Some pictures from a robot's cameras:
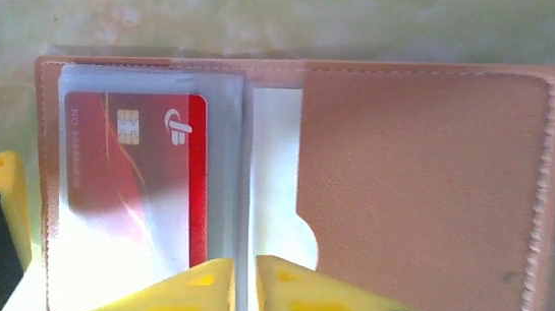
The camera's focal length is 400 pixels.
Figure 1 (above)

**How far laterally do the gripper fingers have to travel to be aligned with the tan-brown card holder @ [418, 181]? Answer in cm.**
Approximately 4.4 cm right.

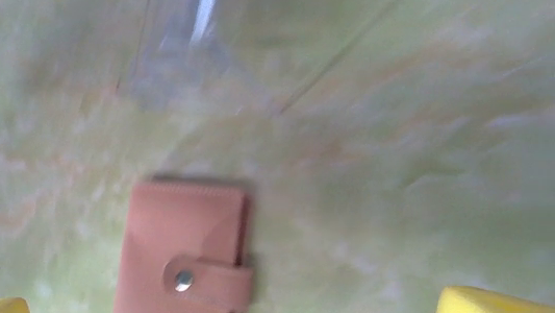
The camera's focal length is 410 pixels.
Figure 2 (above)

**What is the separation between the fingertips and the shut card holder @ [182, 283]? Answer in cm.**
The shut card holder @ [182, 283] is 14.0 cm away.

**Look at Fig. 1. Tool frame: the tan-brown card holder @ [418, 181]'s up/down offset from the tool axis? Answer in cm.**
Offset is 1.6 cm up.

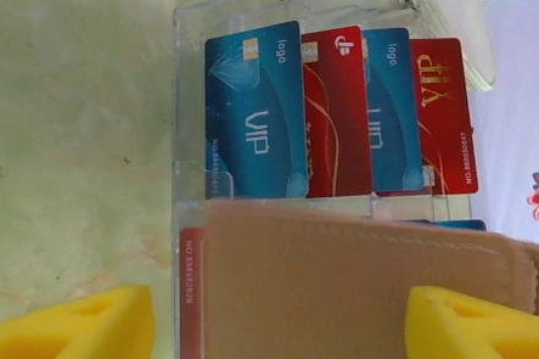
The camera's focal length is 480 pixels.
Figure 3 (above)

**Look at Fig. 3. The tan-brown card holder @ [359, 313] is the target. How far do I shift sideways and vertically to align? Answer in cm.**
1.7 cm right and 0.8 cm down in the gripper frame.

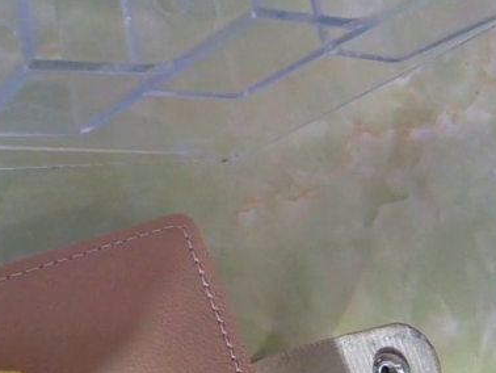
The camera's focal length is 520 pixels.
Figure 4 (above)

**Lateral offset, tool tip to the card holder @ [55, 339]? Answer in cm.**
Should be 4.5 cm left.

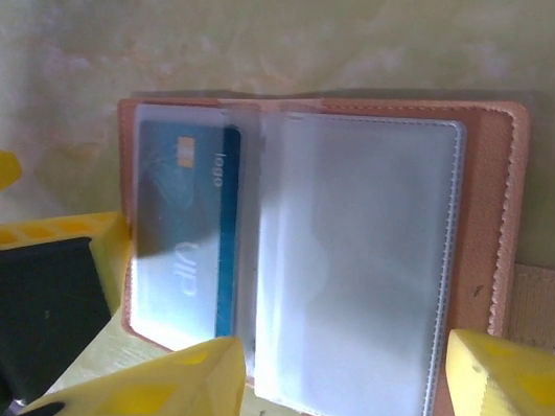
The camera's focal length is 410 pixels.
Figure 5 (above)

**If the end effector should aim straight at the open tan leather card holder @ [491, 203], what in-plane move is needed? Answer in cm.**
3.9 cm right and 2.5 cm up to line up with the open tan leather card holder @ [491, 203].

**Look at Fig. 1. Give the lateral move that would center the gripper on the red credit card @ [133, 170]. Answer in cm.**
3.5 cm left, approximately.

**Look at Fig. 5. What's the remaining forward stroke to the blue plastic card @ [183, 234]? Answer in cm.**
Estimated 6.5 cm.

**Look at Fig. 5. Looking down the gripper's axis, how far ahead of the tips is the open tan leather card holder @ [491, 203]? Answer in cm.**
2.6 cm more.

